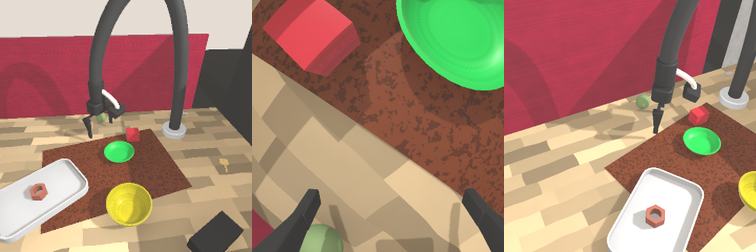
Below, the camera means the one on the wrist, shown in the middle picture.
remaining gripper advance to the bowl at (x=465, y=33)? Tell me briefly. About 0.7 inches, forward only.
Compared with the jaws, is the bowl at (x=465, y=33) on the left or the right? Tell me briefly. Going by the photo, right.
